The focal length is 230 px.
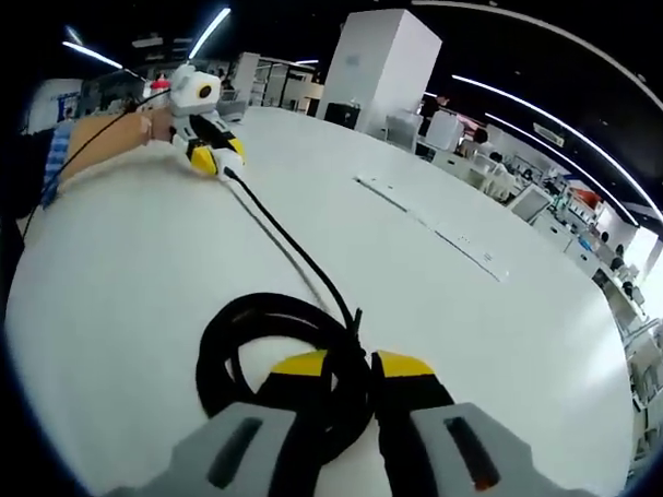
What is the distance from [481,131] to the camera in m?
2.536

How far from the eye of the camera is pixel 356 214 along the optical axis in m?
0.289

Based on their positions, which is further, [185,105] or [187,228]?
[185,105]

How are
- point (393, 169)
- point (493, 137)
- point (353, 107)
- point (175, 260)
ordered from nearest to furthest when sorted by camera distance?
point (175, 260)
point (393, 169)
point (353, 107)
point (493, 137)

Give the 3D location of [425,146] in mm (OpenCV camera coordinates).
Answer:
(1019, -1139, 2230)

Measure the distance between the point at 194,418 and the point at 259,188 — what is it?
0.269 m

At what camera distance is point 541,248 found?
435 millimetres

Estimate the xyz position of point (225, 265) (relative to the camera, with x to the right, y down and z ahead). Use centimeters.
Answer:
(-8.3, 1.3, 16.6)

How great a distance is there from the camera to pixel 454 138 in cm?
196.9

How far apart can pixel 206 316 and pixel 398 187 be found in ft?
1.307

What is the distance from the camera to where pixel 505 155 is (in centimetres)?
395.3

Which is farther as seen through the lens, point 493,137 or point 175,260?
point 493,137

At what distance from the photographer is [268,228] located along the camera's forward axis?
220mm

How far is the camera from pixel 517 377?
0.410 ft

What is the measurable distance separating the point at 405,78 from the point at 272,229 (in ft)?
11.099

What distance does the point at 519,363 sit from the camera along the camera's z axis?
0.137 metres

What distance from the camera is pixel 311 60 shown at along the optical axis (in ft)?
15.491

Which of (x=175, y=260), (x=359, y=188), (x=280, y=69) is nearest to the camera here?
(x=175, y=260)

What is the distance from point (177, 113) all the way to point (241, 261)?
0.274 m

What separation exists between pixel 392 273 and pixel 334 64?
3.713 m

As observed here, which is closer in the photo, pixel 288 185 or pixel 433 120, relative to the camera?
pixel 288 185

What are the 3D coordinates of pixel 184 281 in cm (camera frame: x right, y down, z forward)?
(-10.9, 2.3, 14.3)

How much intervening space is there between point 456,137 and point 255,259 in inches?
100.19
